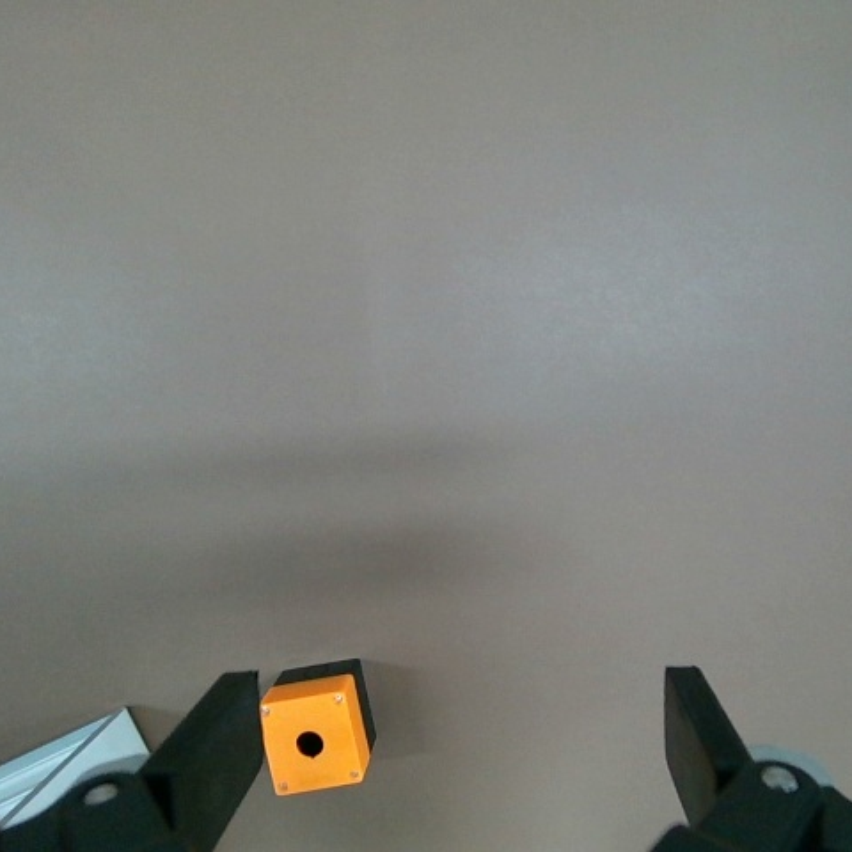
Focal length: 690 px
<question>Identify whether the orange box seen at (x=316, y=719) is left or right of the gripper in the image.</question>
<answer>For the orange box seen at (x=316, y=719), it's left.</answer>
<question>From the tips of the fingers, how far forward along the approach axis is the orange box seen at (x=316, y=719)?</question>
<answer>The orange box seen at (x=316, y=719) is 14.1 in ahead.</answer>
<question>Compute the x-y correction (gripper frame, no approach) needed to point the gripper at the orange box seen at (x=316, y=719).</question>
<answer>The sideways and vertical offset from the gripper's axis to the orange box seen at (x=316, y=719) is 5.4 in to the left and 8.4 in down.</answer>
